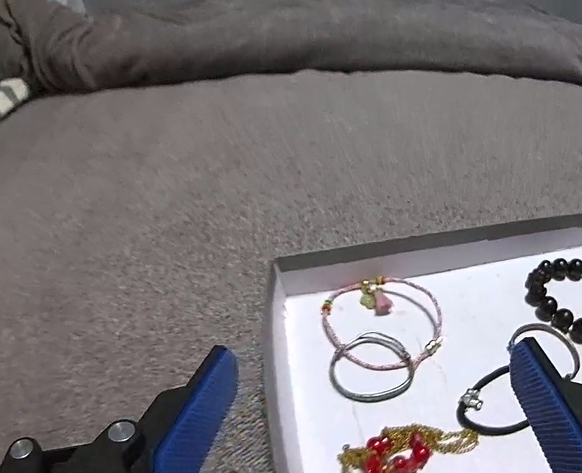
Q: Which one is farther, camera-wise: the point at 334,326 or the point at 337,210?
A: The point at 337,210 is deeper.
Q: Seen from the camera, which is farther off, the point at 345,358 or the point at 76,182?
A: Probably the point at 76,182.
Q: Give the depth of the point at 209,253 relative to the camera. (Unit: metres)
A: The depth is 0.317 m.
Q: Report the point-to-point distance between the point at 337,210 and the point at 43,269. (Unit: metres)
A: Somewhere around 0.283 m.
